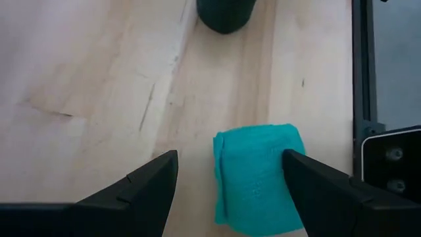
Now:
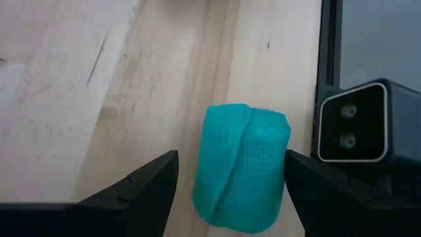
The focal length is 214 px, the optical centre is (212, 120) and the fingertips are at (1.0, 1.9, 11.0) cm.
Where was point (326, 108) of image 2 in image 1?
[367, 147]
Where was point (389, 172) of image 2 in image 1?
out of view
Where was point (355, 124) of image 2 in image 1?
[403, 169]
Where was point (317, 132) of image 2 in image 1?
[359, 168]
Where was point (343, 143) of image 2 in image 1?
[391, 187]
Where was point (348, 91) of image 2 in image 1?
[392, 133]
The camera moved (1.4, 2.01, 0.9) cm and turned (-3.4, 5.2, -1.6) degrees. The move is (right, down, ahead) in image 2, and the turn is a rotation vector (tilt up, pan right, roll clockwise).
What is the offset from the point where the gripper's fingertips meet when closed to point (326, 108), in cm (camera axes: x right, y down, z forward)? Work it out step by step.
In image 1: (367, 147)
Lens distortion: small
With the camera's turn undone = (367, 147) rotated by (3.4, -5.2, 1.6) degrees = (338, 137)
Parallax in y = 137 - 108 = 29 px
Pixels from centre = 137 - 120 = 17 px
Depth = (focal length * move down - pixels from centre * move ahead) / parallax = (214 * 2.01 - 17 * 0.9) / 29 = (430.14 - 15.3) / 29 = 414.84 / 29 = 14.3 cm
Right of the camera = (x - centre x) * depth / focal length = (326 - 212) * 14.3 / 214 = 7.6 cm
Down from the camera = (y - centre y) * depth / focal length = (108 - 120) * 14.3 / 214 = -0.8 cm
From the fingertips = (right, down, depth) - fingertips = (7.6, -0.8, 14.3) - (1.0, 1.9, 11.0) = (6.6, -2.7, 3.3) cm
Would the fingertips close on that exact spot? no
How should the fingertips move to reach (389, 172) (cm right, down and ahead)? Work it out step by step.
In image 1: out of view, so can't triangulate
Depth: about 10.4 cm
Right of the camera: about 8.8 cm
Down from the camera: about 2.6 cm
From the fingertips = (right, down, depth) - fingertips = (8.8, 2.6, 10.4) - (1.0, 1.9, 11.0) = (7.8, 0.7, -0.6) cm
Would the fingertips close on that exact spot? no
